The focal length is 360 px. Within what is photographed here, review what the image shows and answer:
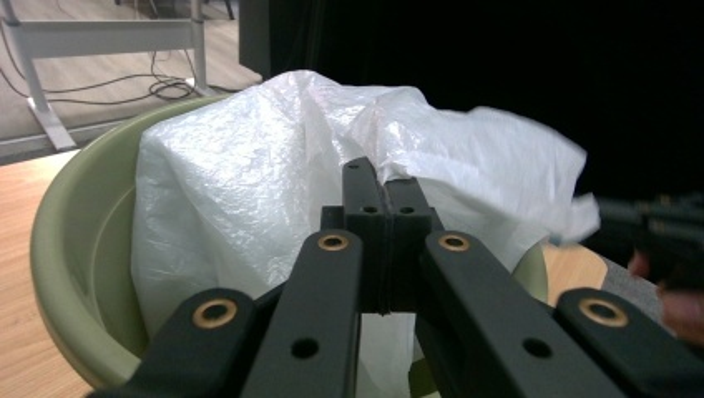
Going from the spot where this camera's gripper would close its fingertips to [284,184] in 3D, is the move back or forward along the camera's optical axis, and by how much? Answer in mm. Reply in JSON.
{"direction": "forward", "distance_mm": 56}

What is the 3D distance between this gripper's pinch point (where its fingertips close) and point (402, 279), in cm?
3.1

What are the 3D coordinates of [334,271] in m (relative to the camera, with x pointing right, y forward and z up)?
(-0.003, 0.067, -0.013)

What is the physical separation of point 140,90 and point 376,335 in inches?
88.00

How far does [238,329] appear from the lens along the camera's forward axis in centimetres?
5.6

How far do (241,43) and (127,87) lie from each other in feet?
2.184

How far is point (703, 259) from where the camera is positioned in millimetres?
193

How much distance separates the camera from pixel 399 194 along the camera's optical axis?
3.93 inches

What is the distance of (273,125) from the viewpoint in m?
0.180

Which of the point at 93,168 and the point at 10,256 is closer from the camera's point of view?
the point at 93,168

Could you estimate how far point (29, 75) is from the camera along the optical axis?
1.449 metres

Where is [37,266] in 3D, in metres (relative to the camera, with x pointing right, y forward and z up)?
(-0.100, 0.114, -0.021)

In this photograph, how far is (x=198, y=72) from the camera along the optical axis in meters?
1.967

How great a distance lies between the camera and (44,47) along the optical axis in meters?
1.435

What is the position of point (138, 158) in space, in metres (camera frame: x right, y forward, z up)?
(-0.105, 0.177, 0.020)

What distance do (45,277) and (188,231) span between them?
0.063 m

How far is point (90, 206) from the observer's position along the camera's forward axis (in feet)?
0.506

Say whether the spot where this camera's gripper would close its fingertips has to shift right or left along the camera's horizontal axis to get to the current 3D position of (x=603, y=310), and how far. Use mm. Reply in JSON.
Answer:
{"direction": "right", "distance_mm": 37}

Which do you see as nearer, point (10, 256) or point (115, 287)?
point (115, 287)

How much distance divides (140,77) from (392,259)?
242.6 cm

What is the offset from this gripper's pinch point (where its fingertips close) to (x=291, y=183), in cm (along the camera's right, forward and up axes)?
(-3.2, 5.7, 0.3)

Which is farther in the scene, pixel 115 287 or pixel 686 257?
pixel 686 257

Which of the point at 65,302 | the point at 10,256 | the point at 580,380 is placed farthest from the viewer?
the point at 10,256

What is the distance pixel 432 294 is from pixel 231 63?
8.929ft

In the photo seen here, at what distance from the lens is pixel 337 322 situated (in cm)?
5.5

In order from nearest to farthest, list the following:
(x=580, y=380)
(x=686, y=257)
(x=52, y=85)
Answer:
(x=580, y=380) < (x=686, y=257) < (x=52, y=85)

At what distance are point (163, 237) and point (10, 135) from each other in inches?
71.05
